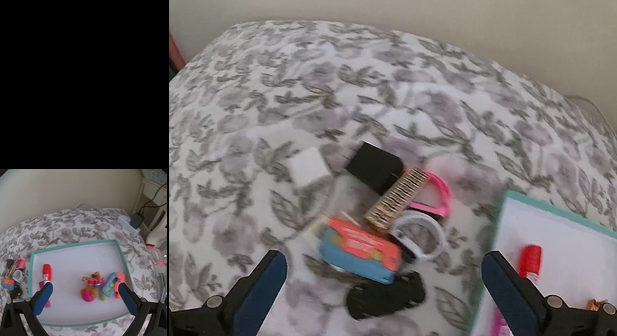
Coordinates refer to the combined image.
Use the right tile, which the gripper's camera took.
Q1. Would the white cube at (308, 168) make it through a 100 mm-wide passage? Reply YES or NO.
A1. YES.

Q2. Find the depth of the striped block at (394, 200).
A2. 216 mm.

